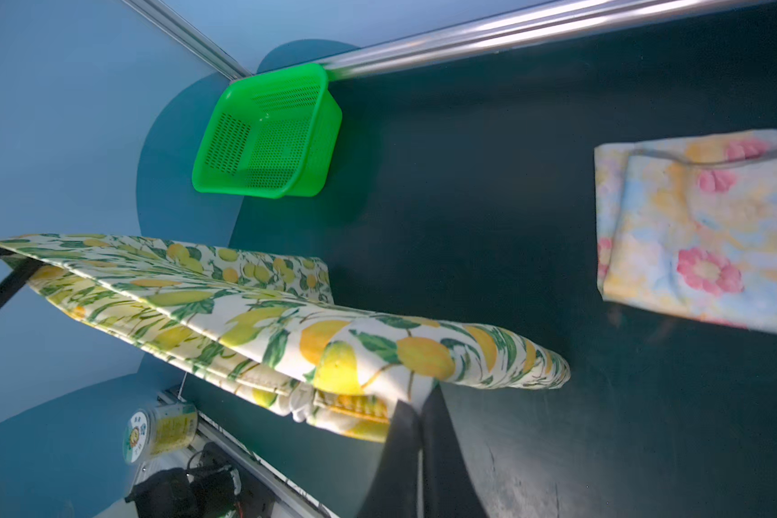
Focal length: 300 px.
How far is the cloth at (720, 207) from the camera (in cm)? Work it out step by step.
Actual size ≈ 20.0 cm
Edge pixels: (720, 135), (720, 323)
Size in pixels = 323 - 135 = 188 px
Depth = focal length · actual size / size in pixels = 300 · 20.0 / 188 = 31.9 cm
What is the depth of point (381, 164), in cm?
58.0
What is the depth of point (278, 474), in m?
0.505
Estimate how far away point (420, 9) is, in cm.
48.6
